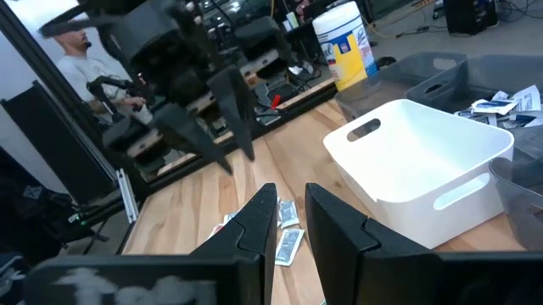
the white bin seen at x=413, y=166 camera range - 15.4 inches
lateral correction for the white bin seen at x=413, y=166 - Right
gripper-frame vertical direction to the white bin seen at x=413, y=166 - Down
